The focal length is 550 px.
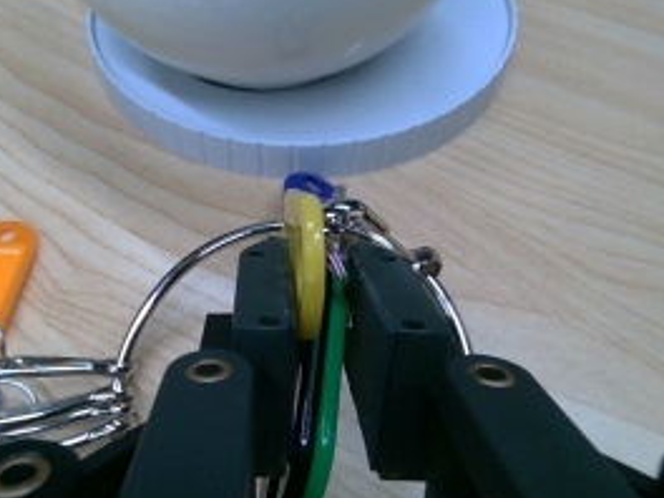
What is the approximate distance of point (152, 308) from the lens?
15.1 cm

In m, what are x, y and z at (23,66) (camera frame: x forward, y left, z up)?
(0.212, 0.125, 0.075)

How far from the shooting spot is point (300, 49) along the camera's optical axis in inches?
5.85

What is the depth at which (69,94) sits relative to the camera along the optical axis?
204mm

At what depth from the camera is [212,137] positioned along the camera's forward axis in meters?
0.177

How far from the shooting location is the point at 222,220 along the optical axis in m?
0.174

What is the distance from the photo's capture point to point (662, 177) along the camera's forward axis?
0.648 ft

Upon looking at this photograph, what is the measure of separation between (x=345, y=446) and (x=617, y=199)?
0.123m

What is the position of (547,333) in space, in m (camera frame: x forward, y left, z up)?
(0.160, -0.060, -0.024)

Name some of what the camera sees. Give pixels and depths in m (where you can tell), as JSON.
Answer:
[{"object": "yellow tag", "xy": [305, 270], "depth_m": 0.093}, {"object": "large metal key ring", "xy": [169, 275]}]

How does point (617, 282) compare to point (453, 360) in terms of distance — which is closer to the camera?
point (453, 360)

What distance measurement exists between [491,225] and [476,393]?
0.388ft

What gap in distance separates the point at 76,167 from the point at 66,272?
4.4 cm

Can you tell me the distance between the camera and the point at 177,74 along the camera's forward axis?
0.193 meters

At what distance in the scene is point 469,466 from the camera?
0.064 metres

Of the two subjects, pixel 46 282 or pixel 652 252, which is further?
pixel 652 252

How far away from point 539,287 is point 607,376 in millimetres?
30

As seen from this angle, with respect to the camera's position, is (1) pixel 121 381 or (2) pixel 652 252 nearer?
(1) pixel 121 381
